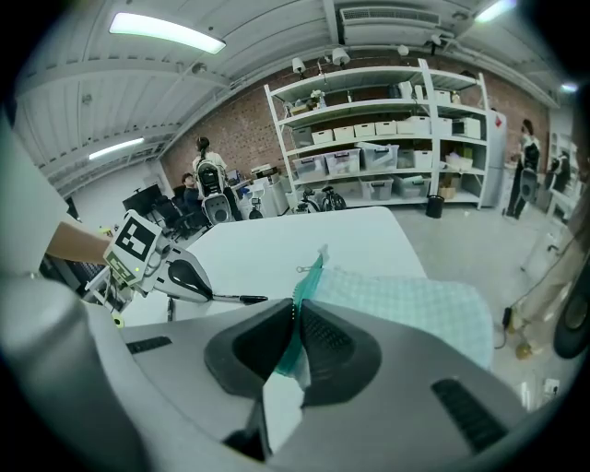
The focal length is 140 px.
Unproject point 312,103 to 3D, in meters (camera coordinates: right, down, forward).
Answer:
(0.225, -1.719, 1.450)

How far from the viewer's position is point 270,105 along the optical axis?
1.408 metres

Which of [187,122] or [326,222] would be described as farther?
[187,122]

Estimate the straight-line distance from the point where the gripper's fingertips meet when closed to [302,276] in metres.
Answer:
0.144

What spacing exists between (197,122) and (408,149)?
4140mm

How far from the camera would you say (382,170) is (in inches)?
57.93

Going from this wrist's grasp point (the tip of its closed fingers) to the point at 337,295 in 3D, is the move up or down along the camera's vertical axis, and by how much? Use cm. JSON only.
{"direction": "down", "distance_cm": 2.4}

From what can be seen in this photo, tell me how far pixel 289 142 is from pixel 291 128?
257 millimetres

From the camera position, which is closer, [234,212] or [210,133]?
[234,212]

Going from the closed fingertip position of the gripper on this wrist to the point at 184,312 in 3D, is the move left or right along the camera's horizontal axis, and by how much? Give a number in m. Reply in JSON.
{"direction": "left", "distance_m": 0.218}

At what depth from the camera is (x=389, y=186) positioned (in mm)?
1549

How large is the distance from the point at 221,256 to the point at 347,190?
2.392 m

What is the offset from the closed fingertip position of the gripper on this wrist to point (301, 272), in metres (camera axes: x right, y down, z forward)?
(0.018, 0.021, 0.149)

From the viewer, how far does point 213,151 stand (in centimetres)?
267.4

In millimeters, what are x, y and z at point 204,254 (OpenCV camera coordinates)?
(-295, 70, 399)

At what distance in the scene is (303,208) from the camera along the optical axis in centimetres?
171.0

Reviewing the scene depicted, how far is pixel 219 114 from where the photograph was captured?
216.0 cm

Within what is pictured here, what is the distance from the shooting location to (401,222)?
1.515 m

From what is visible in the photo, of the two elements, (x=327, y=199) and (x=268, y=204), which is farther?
(x=268, y=204)

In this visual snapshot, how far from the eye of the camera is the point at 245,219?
2098mm

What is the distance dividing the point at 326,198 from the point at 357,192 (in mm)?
837

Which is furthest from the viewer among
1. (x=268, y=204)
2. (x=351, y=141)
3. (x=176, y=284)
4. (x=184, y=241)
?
(x=184, y=241)

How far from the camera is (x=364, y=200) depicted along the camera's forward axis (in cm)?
185.3

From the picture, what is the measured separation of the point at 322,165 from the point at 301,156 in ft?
2.320

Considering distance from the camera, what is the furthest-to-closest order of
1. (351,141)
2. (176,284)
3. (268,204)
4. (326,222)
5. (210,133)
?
(210,133)
(268,204)
(351,141)
(326,222)
(176,284)

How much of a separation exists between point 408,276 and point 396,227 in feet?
0.484

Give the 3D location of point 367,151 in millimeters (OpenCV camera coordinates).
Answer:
(846, -967, 1412)
